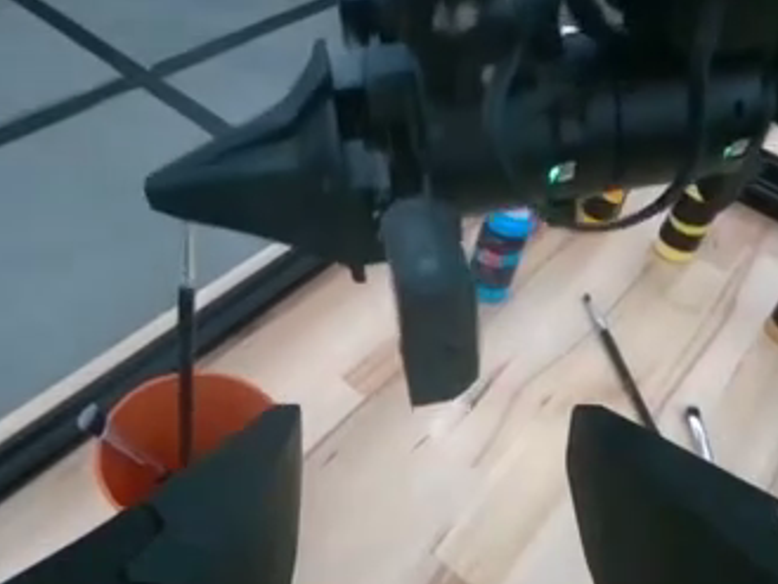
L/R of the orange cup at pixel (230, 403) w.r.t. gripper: left
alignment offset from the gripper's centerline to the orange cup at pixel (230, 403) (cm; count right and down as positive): -8.0, 11.2
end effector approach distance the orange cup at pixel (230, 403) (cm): 21.9
